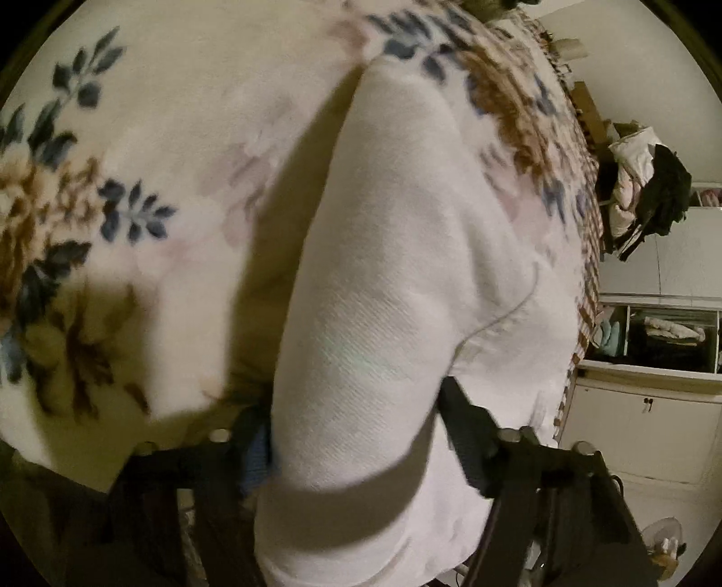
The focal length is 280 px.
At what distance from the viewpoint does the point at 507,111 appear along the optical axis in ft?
0.53

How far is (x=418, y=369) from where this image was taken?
10.0 cm

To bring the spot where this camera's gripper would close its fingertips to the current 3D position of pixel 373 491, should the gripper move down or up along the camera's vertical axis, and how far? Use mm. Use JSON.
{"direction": "down", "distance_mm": 40}

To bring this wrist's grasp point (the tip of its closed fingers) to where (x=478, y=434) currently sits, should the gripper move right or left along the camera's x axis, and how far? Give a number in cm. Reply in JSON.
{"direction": "right", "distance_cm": 4.0}

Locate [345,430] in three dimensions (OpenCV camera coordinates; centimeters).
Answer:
(-0.6, 4.1, 8.9)

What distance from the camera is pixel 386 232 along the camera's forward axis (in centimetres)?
9.2

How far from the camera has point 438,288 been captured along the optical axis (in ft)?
0.34

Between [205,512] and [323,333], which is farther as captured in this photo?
[323,333]

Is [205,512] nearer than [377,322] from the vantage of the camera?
Yes

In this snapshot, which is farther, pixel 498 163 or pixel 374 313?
pixel 498 163

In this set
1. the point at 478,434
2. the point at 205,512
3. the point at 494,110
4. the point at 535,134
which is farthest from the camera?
the point at 535,134

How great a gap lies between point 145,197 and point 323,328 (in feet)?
0.30

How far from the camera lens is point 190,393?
3.81 inches

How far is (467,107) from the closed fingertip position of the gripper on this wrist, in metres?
0.18

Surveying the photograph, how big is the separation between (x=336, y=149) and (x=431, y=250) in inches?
2.34

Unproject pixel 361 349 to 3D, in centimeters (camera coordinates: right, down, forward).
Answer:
(0.0, 1.3, 9.0)

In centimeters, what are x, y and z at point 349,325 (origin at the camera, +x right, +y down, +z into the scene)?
(-0.5, 0.5, 9.0)

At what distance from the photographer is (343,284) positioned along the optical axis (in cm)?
9.1

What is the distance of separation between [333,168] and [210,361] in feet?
0.31

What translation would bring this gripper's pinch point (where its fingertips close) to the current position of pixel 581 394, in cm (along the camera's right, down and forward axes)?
(228.9, 84.9, 199.0)

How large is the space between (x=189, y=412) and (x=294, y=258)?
0.272ft

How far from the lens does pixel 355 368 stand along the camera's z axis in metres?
0.09

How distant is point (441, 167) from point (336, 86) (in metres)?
0.07

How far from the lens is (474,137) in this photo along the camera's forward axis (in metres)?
0.14

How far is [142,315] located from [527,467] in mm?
148

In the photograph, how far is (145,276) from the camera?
0.09 metres

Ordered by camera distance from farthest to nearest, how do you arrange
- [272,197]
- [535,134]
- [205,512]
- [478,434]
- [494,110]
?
[535,134]
[494,110]
[272,197]
[478,434]
[205,512]
